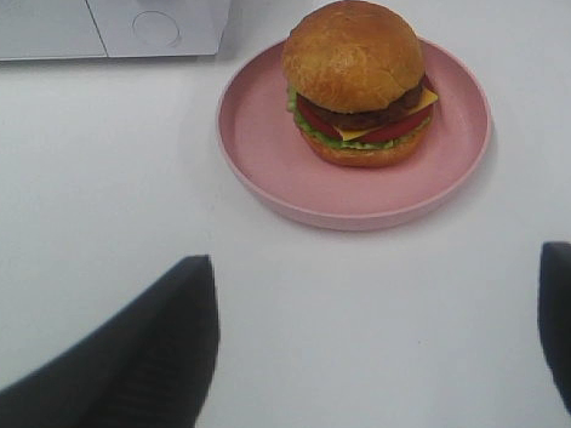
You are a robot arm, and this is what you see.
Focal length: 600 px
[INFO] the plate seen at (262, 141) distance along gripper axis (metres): 0.335
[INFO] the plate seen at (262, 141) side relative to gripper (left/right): left
